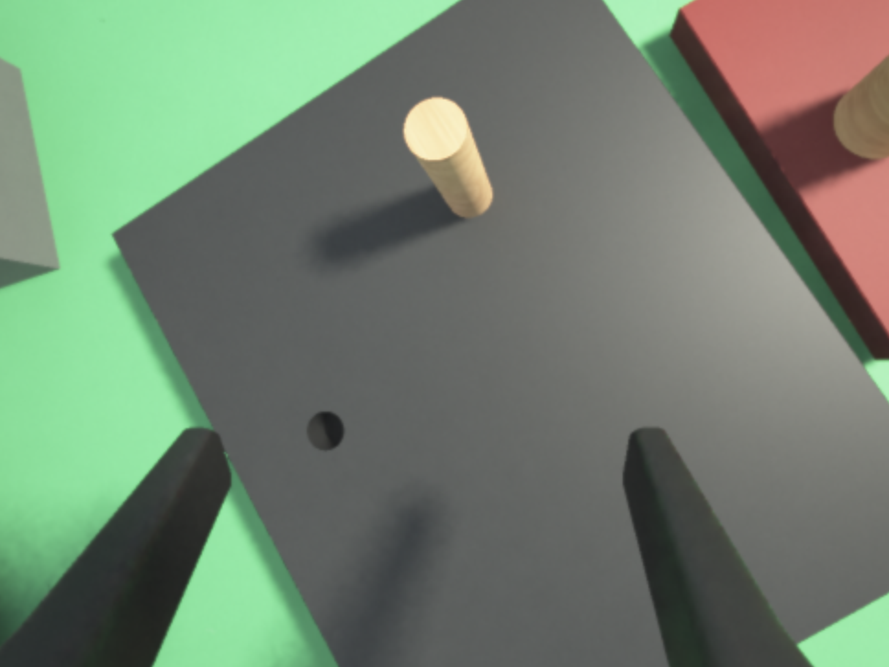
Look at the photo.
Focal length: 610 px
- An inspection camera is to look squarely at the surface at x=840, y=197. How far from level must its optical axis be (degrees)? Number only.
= 90
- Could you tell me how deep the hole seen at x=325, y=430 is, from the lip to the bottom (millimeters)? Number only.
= 15
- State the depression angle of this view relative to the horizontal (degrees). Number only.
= 80
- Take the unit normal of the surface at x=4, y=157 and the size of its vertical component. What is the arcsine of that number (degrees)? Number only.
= 0
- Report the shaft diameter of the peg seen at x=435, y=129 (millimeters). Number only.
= 14
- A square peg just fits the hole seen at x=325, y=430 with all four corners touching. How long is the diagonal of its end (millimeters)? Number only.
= 12
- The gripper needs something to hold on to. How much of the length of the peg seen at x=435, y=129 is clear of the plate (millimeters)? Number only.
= 56
